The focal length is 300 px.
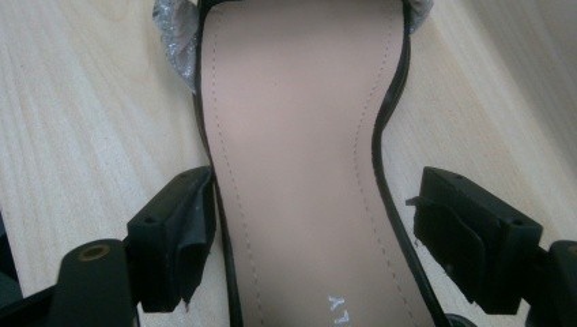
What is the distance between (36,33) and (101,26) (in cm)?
2.6

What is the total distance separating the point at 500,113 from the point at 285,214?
0.338 feet

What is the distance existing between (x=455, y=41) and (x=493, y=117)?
38 mm

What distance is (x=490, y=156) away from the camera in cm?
12.3

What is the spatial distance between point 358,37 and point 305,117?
0.143ft

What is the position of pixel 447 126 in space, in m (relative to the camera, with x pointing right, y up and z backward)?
(0.067, 0.016, -0.124)

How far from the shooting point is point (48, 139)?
4.58 inches

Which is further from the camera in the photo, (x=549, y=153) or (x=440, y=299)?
(x=549, y=153)

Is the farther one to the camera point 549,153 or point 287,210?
point 549,153

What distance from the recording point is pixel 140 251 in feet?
0.207

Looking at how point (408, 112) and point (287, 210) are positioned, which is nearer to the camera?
point (287, 210)

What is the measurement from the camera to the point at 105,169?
0.115 metres

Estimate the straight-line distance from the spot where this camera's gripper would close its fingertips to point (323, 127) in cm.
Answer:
2.1

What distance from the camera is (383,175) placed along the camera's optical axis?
4.55 inches

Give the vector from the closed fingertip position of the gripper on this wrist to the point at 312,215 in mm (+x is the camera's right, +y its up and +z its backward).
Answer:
(0, -12, 9)

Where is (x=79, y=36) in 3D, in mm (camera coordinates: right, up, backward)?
(-89, 54, -125)

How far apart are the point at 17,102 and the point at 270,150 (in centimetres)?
10.4

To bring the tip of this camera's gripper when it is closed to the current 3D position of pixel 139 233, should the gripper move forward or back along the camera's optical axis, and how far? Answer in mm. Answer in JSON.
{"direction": "back", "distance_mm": 50}

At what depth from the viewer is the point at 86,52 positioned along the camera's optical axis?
0.124 m

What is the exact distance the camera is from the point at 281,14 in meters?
0.124

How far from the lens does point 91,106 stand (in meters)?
0.119

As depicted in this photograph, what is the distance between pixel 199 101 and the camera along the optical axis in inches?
4.44

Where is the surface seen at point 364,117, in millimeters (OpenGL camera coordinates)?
(30, 18, -116)

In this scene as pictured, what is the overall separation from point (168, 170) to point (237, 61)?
0.051 meters

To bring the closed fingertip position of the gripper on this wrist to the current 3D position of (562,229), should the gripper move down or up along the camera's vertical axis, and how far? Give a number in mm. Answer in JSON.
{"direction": "down", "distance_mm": 20}
